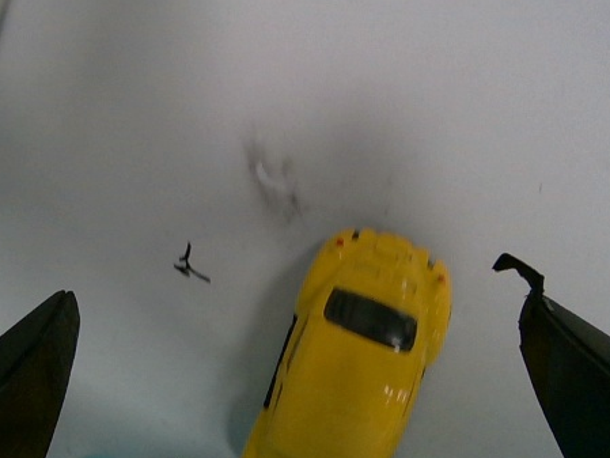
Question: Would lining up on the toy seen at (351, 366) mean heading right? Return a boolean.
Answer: true

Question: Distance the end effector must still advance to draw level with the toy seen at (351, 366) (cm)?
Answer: ~2.8 centimetres

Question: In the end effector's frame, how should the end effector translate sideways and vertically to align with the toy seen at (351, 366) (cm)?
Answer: 2.3 centimetres right, then 5.2 centimetres down

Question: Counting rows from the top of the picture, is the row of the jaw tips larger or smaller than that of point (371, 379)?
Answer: smaller

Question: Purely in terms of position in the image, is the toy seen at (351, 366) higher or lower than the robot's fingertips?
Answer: lower

